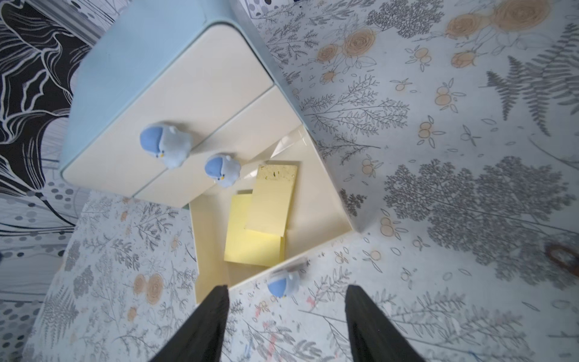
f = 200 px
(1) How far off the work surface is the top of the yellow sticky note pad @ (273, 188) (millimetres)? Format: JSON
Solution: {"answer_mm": 17}
